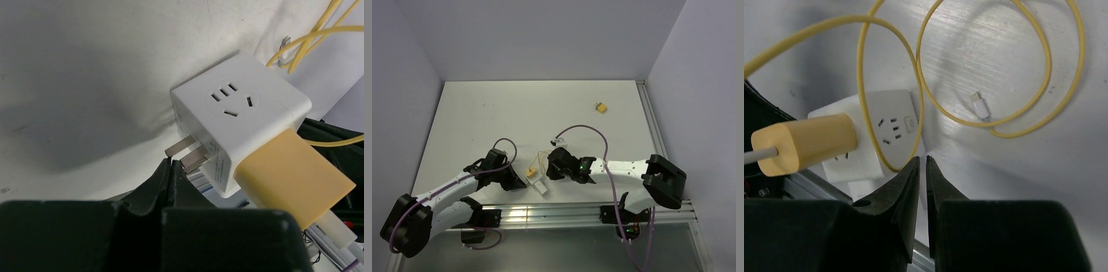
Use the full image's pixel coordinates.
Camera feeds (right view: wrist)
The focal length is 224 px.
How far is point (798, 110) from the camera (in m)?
0.257
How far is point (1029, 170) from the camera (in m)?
0.167
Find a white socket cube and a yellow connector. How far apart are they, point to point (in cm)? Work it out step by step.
White socket cube: at (865, 157), depth: about 14.9 cm
Yellow connector: at (803, 141), depth: about 11.8 cm
Gap in the image plane: about 2.6 cm
Depth gap = 14.9 - 11.8 = 3.1 cm
Total distance = sqrt(gap in the image plane^2 + depth gap^2) = sqrt(2.6^2 + 3.1^2) = 4.0 cm
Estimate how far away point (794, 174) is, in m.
0.285
